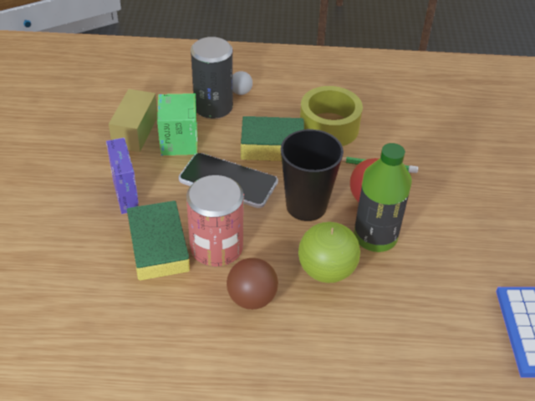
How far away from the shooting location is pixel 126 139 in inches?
44.79

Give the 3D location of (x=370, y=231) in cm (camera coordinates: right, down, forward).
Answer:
(14.2, 4.3, 99.9)

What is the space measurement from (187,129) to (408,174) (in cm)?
35.3

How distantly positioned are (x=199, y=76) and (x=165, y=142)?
0.394 ft

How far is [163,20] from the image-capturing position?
9.665 feet

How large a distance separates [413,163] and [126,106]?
46.3 cm

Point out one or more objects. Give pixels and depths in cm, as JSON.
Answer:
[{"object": "ball", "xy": [252, 283], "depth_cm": 90.6}, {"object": "bottle", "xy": [383, 200], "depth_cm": 95.0}]

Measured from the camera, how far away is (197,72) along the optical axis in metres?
1.148

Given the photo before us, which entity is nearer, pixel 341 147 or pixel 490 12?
pixel 341 147

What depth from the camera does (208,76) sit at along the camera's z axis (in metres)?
1.145

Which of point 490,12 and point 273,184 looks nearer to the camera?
point 273,184

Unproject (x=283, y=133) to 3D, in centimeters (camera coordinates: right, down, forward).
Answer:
(2.5, -10.5, 113.5)

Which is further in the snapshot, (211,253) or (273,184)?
(273,184)

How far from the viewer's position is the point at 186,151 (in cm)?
114.6

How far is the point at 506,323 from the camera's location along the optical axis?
0.941 metres

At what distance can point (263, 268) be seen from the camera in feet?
3.012

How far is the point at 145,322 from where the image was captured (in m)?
0.933

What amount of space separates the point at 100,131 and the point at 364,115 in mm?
439
